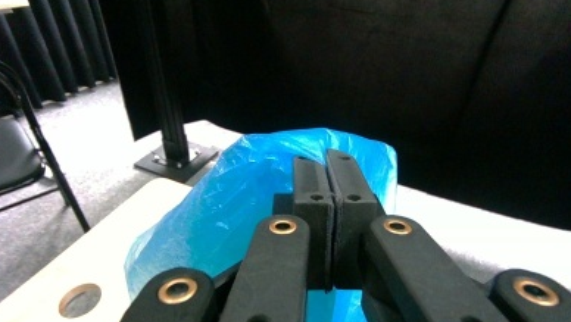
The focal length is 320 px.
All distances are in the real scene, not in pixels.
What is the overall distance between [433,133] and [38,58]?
2.142m

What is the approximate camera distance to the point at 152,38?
1232 mm

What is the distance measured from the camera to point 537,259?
122.0 centimetres

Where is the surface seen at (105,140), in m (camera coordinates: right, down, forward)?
(-0.985, -0.112, 1.761)

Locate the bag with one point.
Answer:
(222, 210)

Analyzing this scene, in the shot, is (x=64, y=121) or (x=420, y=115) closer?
(x=420, y=115)

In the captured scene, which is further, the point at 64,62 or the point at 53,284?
the point at 64,62

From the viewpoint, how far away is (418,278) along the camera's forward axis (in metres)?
0.055

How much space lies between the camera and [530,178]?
42.13 inches

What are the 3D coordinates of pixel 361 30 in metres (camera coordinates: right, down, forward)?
(0.258, -0.444, 1.084)

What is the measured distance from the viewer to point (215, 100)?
1524 mm

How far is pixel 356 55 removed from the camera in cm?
112.9

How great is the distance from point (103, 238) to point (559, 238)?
166.6cm

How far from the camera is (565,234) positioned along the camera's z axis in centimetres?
132.9

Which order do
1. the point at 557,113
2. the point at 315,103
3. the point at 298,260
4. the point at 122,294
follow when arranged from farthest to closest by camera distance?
the point at 315,103 → the point at 557,113 → the point at 122,294 → the point at 298,260

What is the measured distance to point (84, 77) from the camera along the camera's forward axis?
2.159 metres

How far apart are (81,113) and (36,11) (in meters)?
0.588

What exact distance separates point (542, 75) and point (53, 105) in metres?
2.482
